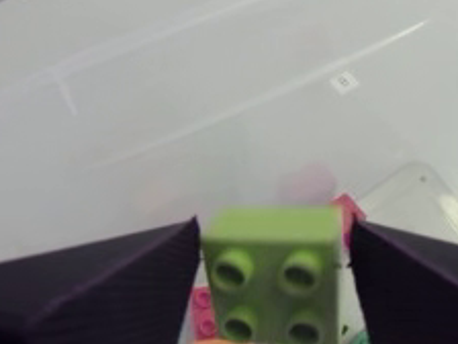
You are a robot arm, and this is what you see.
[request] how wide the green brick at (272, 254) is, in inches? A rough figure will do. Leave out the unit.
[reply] 1
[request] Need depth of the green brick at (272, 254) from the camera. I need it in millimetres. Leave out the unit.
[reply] 97
